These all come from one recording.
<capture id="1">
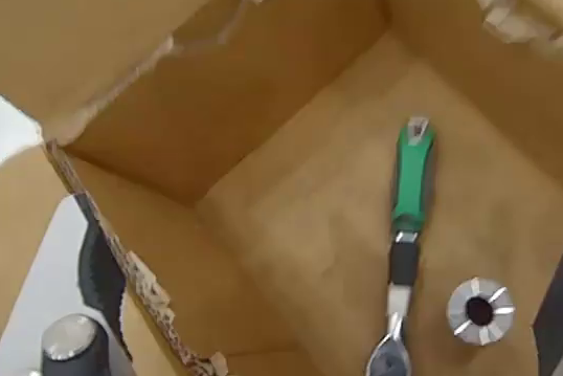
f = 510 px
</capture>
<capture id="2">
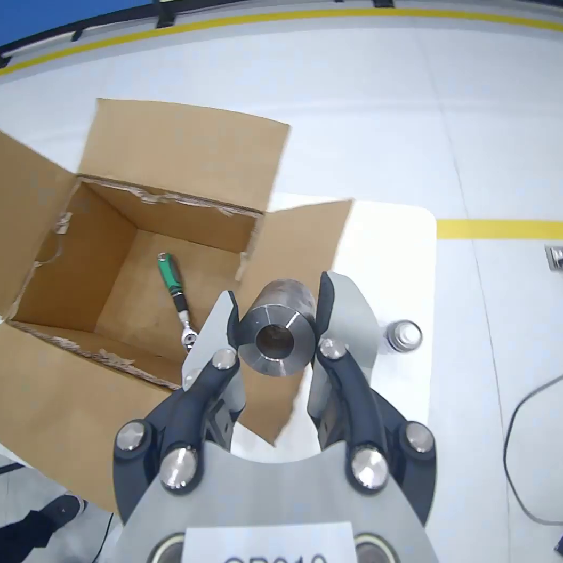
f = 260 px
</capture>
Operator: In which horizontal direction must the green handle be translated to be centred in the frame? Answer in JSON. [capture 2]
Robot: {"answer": "right"}
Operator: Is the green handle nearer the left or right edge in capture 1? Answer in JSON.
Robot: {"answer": "right"}
